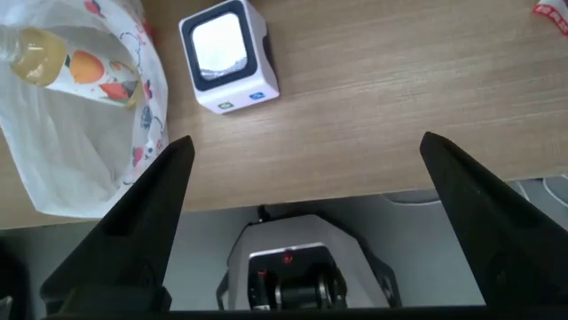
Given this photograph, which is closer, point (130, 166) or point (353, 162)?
point (353, 162)

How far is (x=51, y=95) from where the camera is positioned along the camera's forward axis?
0.438 meters

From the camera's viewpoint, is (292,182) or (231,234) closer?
(292,182)

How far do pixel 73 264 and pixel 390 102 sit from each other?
13.47 inches

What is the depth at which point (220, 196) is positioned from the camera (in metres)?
0.403

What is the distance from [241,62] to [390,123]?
19.0 cm

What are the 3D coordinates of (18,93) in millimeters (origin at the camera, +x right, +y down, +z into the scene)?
(-368, -91, 399)

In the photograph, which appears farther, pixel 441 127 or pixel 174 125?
pixel 174 125

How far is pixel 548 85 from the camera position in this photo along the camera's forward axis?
11.84 inches

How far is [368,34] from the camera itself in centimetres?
35.8

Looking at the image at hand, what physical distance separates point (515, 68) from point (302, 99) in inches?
9.28

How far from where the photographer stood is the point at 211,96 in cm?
35.8

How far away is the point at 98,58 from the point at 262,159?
253 millimetres

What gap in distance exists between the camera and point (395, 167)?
1.111ft

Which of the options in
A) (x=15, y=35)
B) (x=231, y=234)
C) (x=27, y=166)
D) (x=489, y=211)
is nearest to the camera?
(x=489, y=211)

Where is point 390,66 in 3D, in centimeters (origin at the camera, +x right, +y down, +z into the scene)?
(12.8, -11.2, 34.8)

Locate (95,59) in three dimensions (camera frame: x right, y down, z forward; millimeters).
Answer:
(-243, -129, 372)

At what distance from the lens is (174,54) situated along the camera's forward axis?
0.443 m

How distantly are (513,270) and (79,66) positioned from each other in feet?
1.442

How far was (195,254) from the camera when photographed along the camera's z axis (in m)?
1.229

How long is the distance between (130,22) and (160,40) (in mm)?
74

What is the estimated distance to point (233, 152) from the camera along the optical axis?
0.401 m

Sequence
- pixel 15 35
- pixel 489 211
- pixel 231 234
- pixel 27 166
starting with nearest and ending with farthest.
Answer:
pixel 489 211 → pixel 15 35 → pixel 27 166 → pixel 231 234
